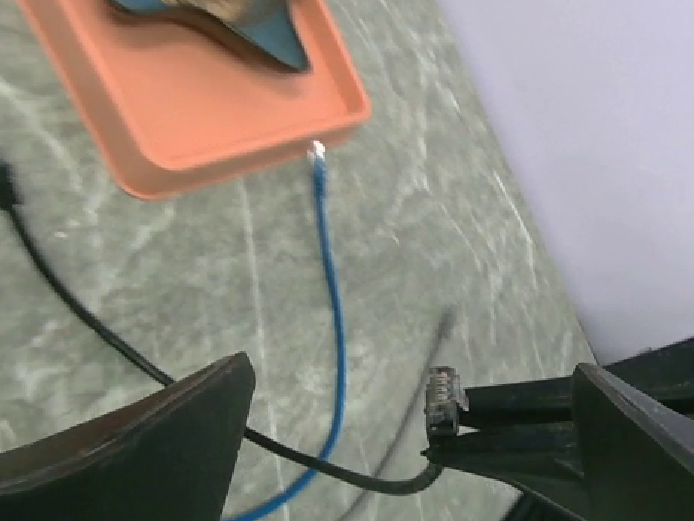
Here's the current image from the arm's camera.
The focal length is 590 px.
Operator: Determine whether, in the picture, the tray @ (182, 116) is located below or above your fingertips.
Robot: Above
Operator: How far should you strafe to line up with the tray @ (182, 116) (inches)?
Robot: Left: 6.8 inches
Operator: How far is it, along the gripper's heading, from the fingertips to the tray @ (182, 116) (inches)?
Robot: 10.8 inches
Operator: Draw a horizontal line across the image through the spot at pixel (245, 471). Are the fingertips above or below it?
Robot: Above
